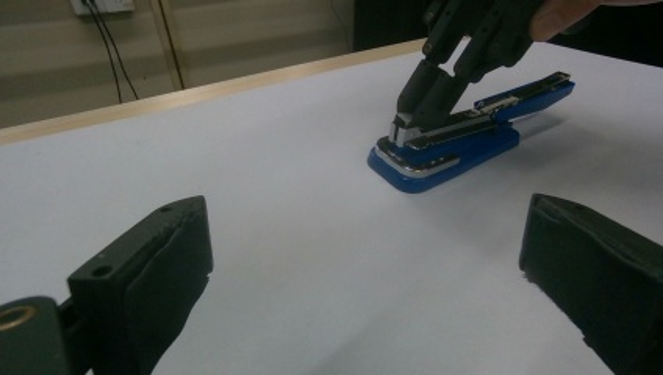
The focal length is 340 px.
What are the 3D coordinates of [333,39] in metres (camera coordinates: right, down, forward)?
(0.010, -0.736, 1.683)

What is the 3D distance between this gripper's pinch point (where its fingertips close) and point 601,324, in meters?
0.07

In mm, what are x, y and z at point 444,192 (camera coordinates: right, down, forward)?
(81, 4, 243)

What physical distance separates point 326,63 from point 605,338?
514 mm

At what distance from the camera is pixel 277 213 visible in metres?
0.23

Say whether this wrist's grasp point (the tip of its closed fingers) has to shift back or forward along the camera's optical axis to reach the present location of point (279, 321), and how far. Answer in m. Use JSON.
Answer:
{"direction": "forward", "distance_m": 0.052}

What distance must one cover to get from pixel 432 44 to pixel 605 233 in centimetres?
20.0

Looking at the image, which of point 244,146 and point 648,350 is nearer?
point 648,350

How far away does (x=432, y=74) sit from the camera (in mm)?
237

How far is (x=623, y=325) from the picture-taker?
0.07 metres

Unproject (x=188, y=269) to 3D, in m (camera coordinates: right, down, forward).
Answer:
(-0.034, 0.019, 0.079)

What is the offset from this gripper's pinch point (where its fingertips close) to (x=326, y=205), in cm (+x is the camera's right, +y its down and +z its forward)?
(-1.3, 0.5, 11.9)

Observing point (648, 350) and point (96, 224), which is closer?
point (648, 350)

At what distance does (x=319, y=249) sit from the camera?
0.20 metres

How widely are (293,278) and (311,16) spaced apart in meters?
1.61

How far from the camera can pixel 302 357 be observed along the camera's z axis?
15.1 cm

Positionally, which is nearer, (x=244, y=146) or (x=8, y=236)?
(x=8, y=236)

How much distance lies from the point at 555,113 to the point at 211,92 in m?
0.40

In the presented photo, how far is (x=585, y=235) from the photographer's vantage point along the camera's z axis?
73 mm

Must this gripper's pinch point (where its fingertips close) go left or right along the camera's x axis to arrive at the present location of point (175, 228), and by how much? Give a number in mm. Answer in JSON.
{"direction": "left", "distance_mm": 44}

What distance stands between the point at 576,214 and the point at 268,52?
1600mm

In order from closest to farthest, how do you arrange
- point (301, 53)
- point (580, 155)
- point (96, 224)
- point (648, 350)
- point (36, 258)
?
1. point (648, 350)
2. point (36, 258)
3. point (96, 224)
4. point (580, 155)
5. point (301, 53)

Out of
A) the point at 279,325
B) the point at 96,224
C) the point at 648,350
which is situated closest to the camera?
the point at 648,350

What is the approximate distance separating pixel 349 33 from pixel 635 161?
163.5 centimetres

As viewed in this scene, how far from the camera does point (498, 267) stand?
0.19 m

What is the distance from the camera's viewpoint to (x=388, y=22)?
132.3 centimetres

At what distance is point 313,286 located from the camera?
18.1cm
